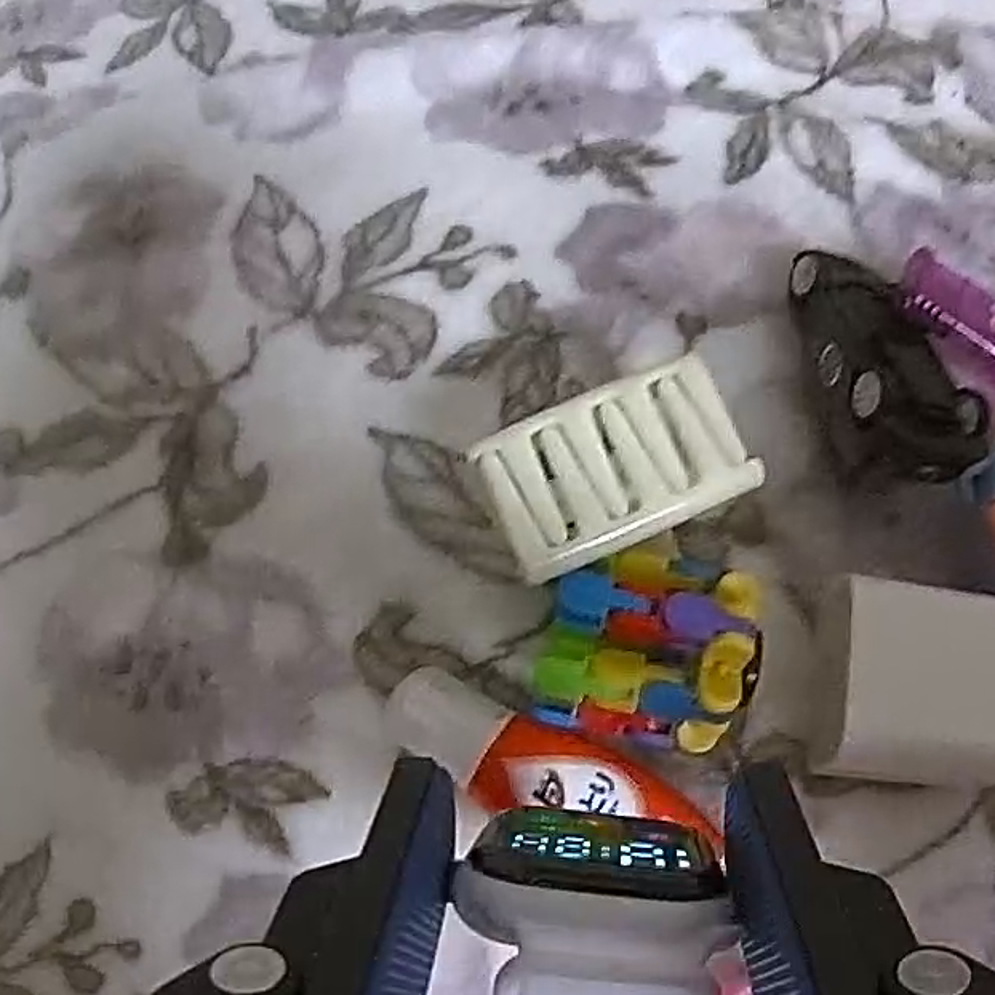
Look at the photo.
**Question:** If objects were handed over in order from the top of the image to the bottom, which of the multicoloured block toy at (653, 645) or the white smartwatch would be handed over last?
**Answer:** the white smartwatch

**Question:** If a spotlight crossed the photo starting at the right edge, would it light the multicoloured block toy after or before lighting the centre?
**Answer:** before

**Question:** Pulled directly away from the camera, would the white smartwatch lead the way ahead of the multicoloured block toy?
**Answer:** no

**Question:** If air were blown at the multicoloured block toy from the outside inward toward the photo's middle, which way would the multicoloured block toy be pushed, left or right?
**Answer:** left

